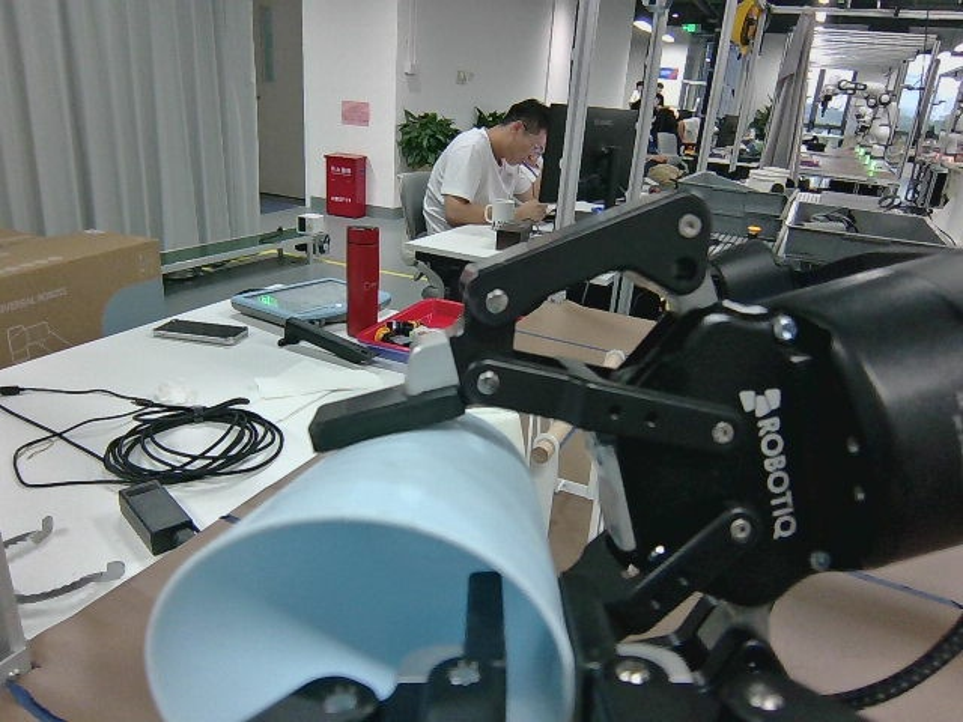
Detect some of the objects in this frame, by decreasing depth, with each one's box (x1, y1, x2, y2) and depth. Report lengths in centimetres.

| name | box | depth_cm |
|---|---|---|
| white mug | [485, 200, 515, 227] | 246.8 |
| smartphone | [153, 319, 248, 346] | 133.9 |
| red bottle | [346, 226, 379, 337] | 132.7 |
| coiled black cable | [0, 387, 284, 487] | 96.8 |
| black power adapter | [119, 480, 197, 555] | 77.1 |
| coiled black cable | [829, 617, 963, 710] | 22.9 |

